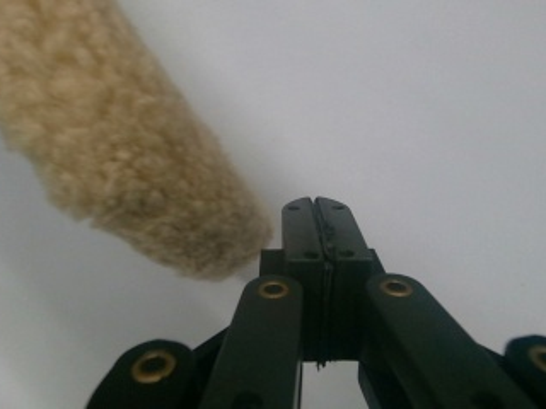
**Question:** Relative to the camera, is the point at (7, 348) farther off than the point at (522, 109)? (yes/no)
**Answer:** no

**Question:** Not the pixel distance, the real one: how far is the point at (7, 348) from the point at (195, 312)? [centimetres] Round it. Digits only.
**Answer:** 7

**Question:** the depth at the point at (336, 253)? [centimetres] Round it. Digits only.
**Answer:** 8

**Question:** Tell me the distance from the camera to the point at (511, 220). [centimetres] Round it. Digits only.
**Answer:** 19

